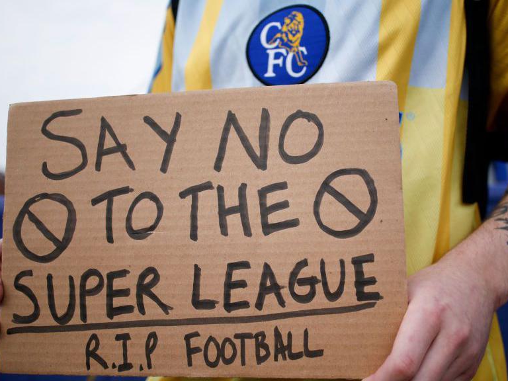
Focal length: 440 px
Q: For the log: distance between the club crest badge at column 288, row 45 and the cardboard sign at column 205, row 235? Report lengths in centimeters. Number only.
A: 20.8
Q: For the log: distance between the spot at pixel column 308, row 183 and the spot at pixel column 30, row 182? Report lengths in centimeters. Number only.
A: 24.8
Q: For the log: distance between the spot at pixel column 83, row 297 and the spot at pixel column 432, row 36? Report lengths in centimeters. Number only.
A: 40.0
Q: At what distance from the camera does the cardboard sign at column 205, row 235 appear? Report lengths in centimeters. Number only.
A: 37.0
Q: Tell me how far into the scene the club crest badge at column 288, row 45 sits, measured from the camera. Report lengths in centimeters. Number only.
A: 44.0
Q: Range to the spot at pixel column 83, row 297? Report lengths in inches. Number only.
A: 14.8
